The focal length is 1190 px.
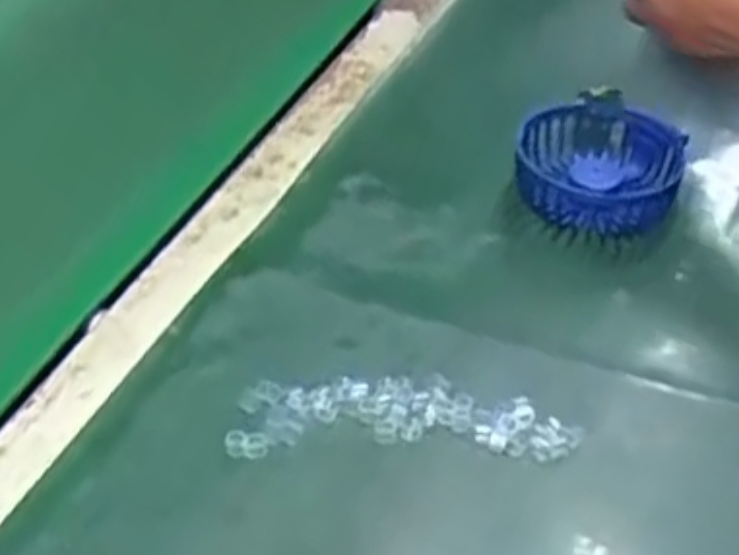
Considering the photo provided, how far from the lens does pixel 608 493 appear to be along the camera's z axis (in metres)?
0.465

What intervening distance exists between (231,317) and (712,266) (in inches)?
9.40

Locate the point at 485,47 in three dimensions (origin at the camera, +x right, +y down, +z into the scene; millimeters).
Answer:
(76, -148, 770)

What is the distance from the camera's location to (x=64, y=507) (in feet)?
1.485

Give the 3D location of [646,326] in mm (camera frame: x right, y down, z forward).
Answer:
(131, 23, 552)

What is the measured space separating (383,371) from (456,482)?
0.068m

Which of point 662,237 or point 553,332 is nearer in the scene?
point 553,332

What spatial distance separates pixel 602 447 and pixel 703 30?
0.245m

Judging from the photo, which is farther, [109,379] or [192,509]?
[109,379]

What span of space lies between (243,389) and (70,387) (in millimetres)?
72

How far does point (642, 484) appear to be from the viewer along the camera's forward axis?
469 mm

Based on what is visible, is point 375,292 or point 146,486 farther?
point 375,292

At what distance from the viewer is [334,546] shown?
0.447m

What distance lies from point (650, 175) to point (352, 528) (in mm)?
276

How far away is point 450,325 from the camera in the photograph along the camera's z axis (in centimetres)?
53.4

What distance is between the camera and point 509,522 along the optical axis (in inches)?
17.95

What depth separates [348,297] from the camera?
1.831 ft

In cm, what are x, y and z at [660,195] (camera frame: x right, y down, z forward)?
(14.8, -4.2, 59.4)

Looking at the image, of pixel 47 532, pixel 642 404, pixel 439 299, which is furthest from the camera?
pixel 439 299

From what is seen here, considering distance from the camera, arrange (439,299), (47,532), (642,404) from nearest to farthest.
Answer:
1. (47,532)
2. (642,404)
3. (439,299)

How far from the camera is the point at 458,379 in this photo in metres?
0.506

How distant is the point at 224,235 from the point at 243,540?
0.198 meters

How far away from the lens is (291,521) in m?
0.454
